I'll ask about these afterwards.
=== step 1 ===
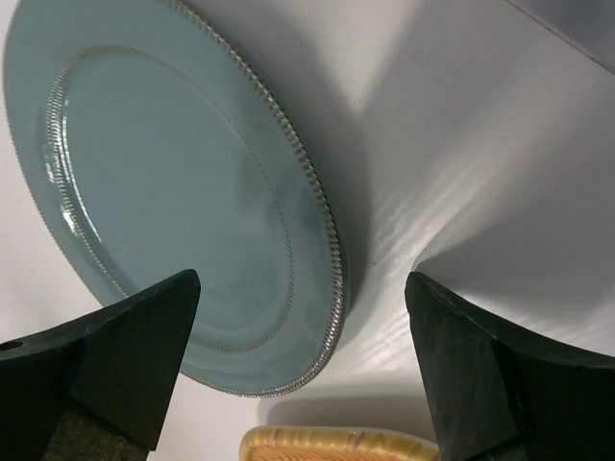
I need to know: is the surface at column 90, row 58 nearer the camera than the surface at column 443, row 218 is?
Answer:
No
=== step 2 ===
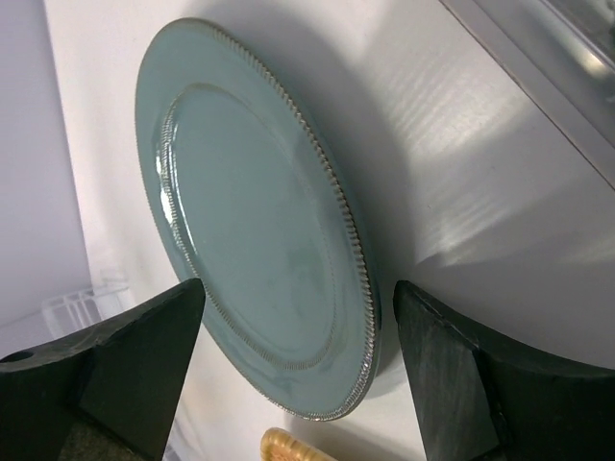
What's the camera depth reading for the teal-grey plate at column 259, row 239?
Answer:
In this image, the depth of the teal-grey plate at column 259, row 239 is roughly 20.4 centimetres.
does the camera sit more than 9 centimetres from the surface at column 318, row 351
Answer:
Yes
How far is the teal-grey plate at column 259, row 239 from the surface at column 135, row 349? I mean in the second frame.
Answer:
The distance of the teal-grey plate at column 259, row 239 from the surface at column 135, row 349 is about 12.5 centimetres.
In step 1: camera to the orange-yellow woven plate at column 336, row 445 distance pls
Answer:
Along the camera's viewing axis, the orange-yellow woven plate at column 336, row 445 is 18.6 centimetres out.
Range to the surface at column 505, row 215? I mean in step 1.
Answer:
The camera sees the surface at column 505, row 215 at a depth of 11.8 centimetres.
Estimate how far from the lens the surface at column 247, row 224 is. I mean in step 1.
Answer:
The range from the camera to the surface at column 247, row 224 is 16.8 centimetres.
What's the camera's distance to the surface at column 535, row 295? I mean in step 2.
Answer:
The camera depth at the surface at column 535, row 295 is 10.6 centimetres.
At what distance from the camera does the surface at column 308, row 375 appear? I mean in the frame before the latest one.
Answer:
Along the camera's viewing axis, the surface at column 308, row 375 is 17.9 centimetres out.
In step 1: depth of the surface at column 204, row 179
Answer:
Measured from the camera, the surface at column 204, row 179 is 17.0 centimetres away.
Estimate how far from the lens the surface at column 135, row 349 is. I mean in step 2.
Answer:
The range from the camera to the surface at column 135, row 349 is 8.1 centimetres.
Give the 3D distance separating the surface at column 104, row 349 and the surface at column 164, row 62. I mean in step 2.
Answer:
Taking depth into account, the surface at column 104, row 349 and the surface at column 164, row 62 are 16.5 centimetres apart.
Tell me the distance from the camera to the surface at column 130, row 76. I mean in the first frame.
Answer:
The surface at column 130, row 76 is at a depth of 16.1 centimetres.
